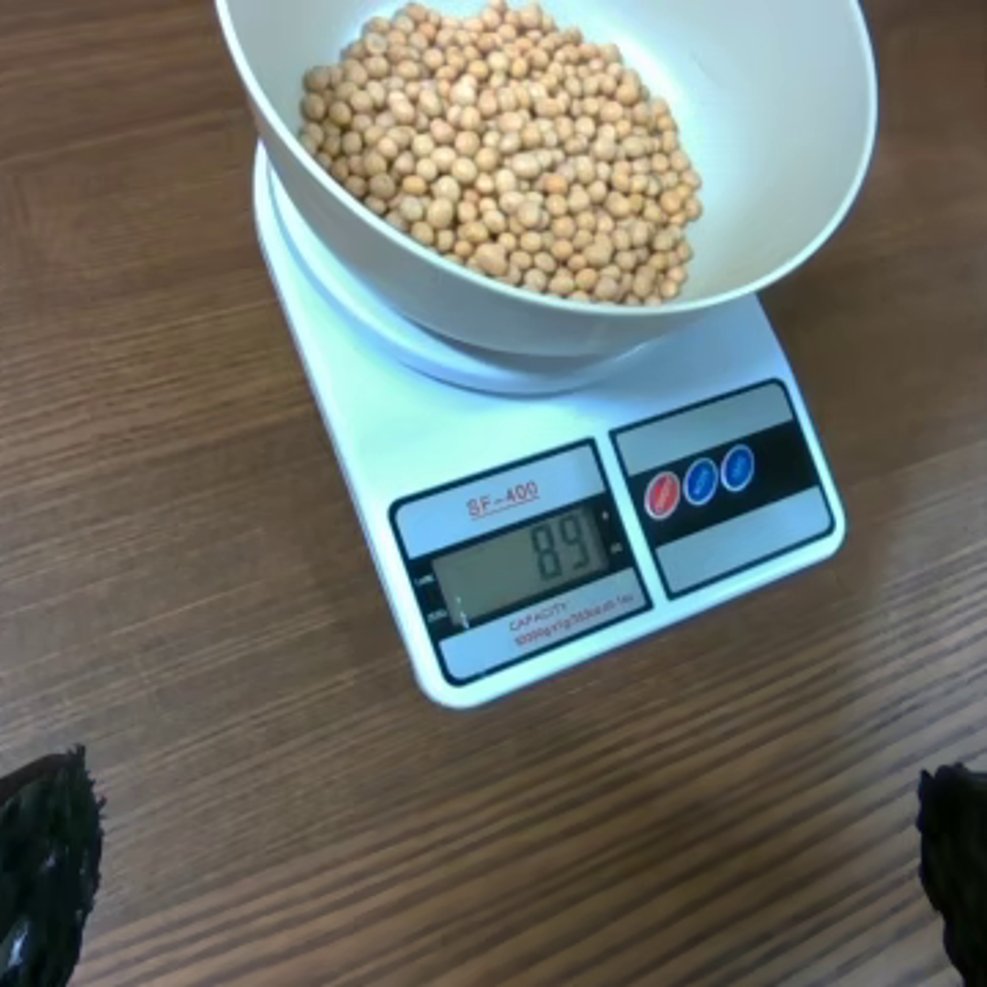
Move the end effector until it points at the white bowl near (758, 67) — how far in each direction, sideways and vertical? right: 0.07 meters and up: 0.07 meters
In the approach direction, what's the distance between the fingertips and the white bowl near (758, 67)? about 0.22 meters
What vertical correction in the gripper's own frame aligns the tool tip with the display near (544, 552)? down: 0.06 meters
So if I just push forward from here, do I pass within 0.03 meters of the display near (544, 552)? no
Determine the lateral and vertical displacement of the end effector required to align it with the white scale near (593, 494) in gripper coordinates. right: 0.02 meters and down: 0.05 meters
